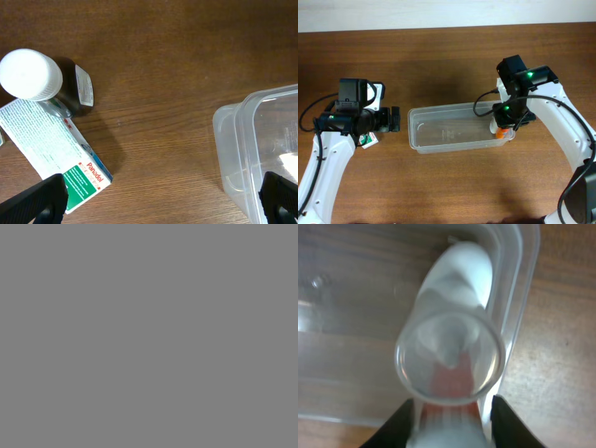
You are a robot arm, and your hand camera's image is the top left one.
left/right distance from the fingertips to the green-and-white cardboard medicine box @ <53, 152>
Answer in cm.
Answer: 10.7 left
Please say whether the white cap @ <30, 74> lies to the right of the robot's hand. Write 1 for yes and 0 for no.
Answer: 0
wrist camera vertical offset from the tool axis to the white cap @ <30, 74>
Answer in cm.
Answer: 4.1 up
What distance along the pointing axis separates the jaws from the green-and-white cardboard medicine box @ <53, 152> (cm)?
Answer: 8.5
